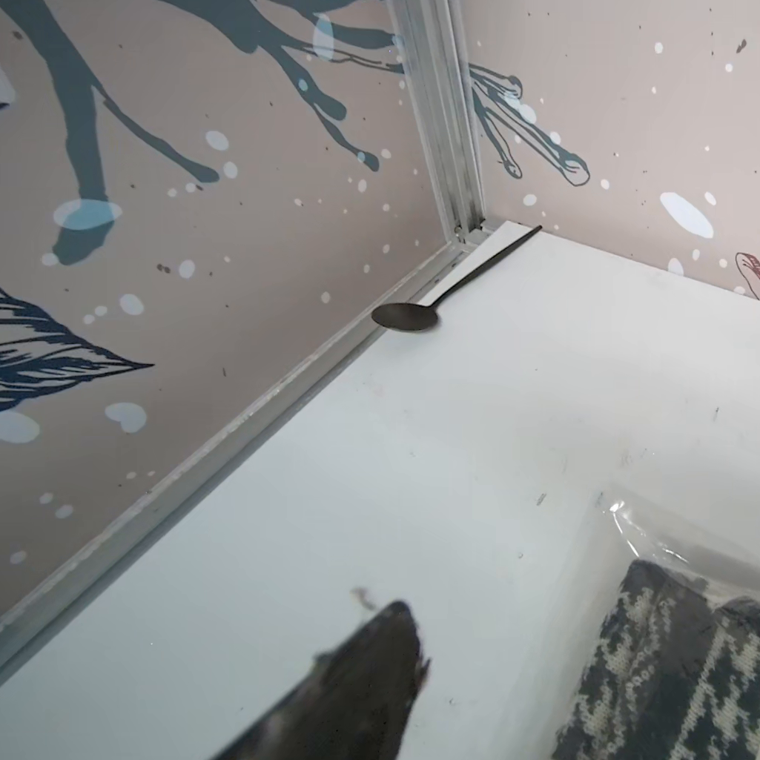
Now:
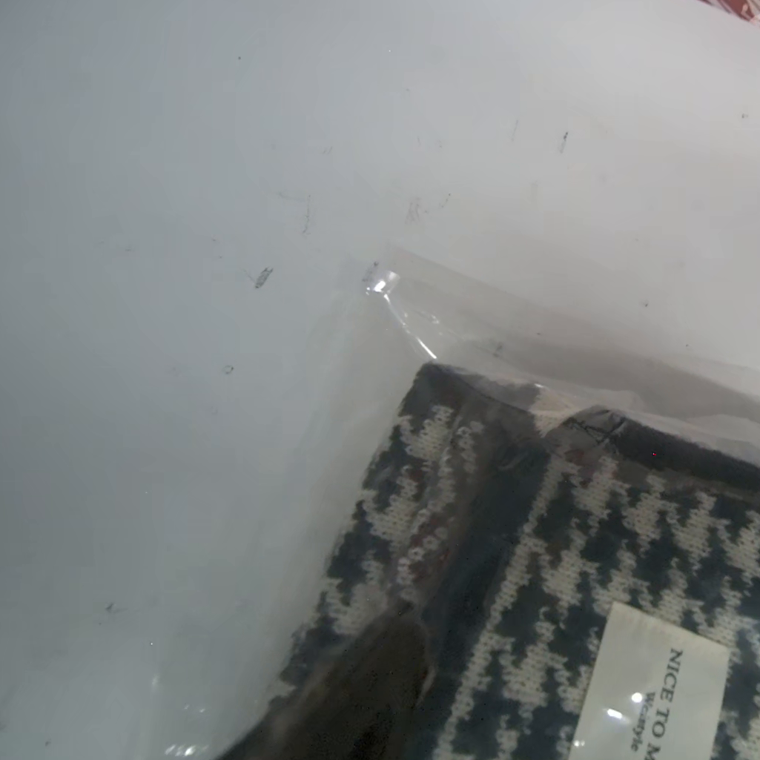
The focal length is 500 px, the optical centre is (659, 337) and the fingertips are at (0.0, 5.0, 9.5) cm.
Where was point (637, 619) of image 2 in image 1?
out of view
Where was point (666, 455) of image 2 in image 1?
out of view
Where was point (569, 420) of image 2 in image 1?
[726, 605]
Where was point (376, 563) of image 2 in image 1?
[608, 688]
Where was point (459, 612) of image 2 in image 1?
[661, 725]
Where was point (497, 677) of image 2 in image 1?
out of view
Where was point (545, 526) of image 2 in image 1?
[713, 677]
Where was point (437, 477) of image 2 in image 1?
[647, 633]
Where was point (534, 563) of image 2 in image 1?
[707, 702]
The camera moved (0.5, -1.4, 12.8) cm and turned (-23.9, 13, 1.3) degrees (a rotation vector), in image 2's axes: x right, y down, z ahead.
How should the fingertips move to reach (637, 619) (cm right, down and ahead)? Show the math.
In image 1: out of view, so can't triangulate
Estimated depth: about 16.1 cm
Right of the camera: about -0.7 cm
Down from the camera: about 8.5 cm
Offset = (right, down, depth) - fingertips = (-0.7, 8.5, 16.1) - (0.0, 5.0, 9.5) = (-0.7, 3.5, 6.6) cm
Between the fingers? no
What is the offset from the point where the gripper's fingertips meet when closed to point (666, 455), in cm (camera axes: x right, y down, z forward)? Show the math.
In image 1: out of view, so can't triangulate
Estimated depth: about 17.9 cm
Right of the camera: about 0.2 cm
Down from the camera: about 4.0 cm
Offset = (right, down, depth) - fingertips = (0.2, 4.0, 17.9) - (0.0, 5.0, 9.5) = (0.2, -1.0, 8.4) cm
Between the fingers? no
